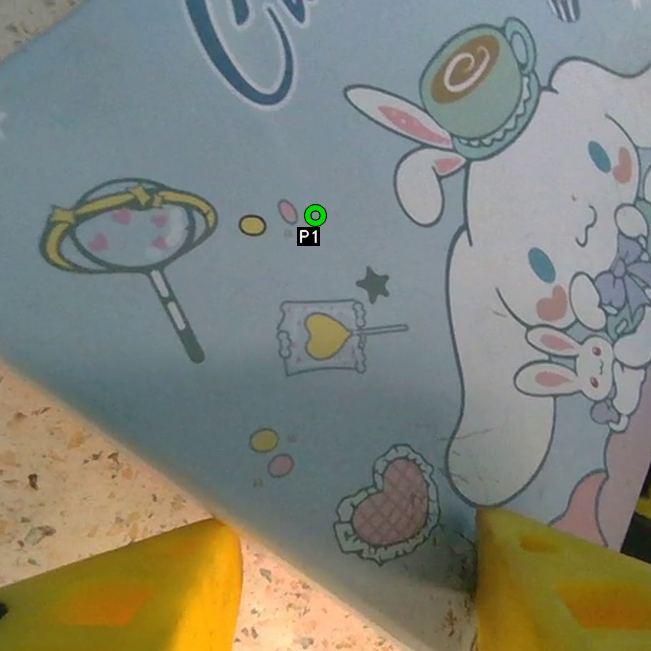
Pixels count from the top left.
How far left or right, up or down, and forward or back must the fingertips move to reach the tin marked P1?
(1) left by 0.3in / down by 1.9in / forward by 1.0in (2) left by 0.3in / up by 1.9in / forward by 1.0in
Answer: (2) left by 0.3in / up by 1.9in / forward by 1.0in
